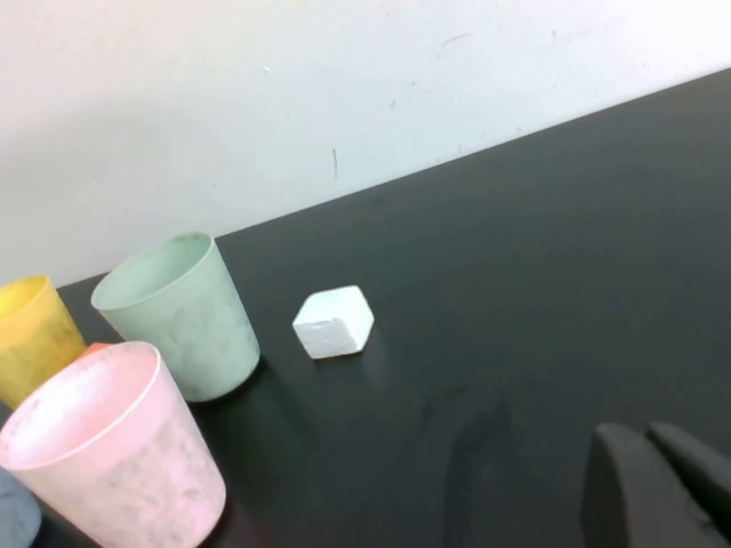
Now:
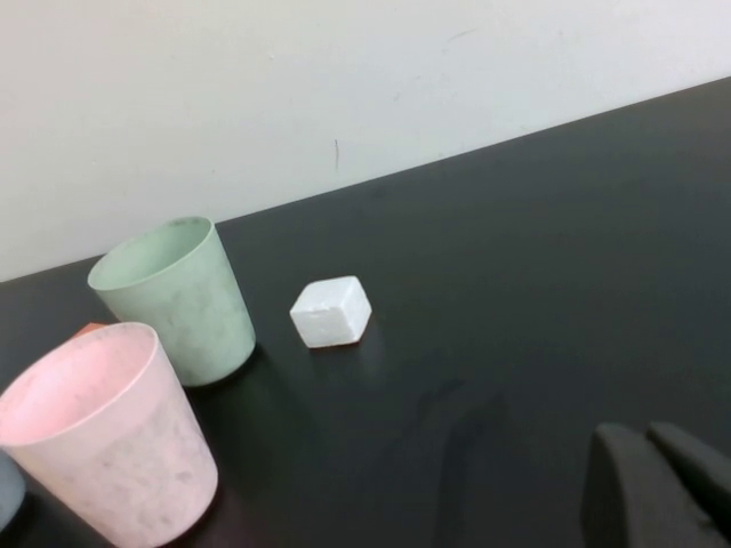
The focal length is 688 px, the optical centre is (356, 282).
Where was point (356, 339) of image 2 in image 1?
[359, 349]
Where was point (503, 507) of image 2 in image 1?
[509, 513]
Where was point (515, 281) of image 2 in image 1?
[516, 284]
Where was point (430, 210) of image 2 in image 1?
[429, 216]
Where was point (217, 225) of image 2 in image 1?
[218, 239]
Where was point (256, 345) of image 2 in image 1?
[260, 357]
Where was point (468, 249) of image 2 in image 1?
[469, 254]
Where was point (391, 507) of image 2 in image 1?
[398, 517]
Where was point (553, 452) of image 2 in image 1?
[558, 456]
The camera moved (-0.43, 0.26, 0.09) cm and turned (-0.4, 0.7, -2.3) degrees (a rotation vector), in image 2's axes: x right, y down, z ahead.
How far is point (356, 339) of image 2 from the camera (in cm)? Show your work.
Same point in image 1: (359, 349)
Lens distortion: small
Without the rotation = (359, 349) rotated by (0.4, -0.7, 2.3) degrees = (348, 344)
Shift in x = 348 - 356 = -8 px, too small to triangulate
Depth ≈ 38.8 cm
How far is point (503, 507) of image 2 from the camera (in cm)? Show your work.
Same point in image 1: (509, 513)
Lens distortion: small
Without the rotation = (509, 513) rotated by (0.4, -0.7, 2.3) degrees = (491, 513)
Shift in x = 491 - 503 = -12 px
Pixels from centre = 491 - 356 = 135 px
Depth = (focal length · move right - pixels from centre · move ahead) / shift = (688 · (-0.43) - 135 · 0.09) / (-12) = (-295.84 - 12.15) / (-12) = -307.99 / (-12) = 25.7 cm
